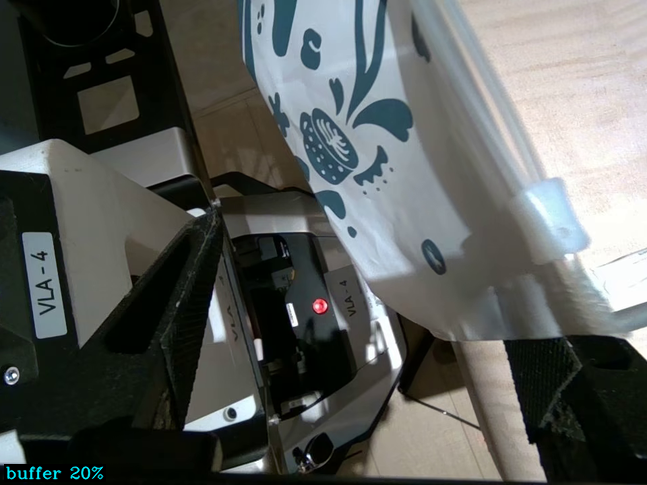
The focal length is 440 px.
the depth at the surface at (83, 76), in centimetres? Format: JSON {"answer_cm": 45.0}
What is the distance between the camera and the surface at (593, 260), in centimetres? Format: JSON {"answer_cm": 22.8}
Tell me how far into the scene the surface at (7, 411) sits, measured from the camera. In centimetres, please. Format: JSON {"answer_cm": 13.9}
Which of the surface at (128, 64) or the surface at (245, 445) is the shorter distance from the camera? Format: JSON {"answer": "surface at (245, 445)"}
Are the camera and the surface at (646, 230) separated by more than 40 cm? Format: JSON {"answer": false}
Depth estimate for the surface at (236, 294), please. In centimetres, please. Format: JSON {"answer_cm": 41.2}
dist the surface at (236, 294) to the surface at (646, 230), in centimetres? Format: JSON {"answer_cm": 31.6}
